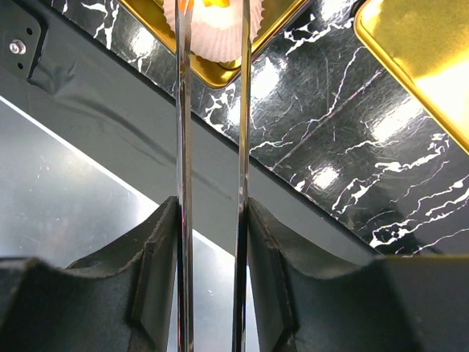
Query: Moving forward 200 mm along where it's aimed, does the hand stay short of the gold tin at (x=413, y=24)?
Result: no
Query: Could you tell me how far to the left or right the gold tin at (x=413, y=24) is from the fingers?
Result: right by 14.1 cm
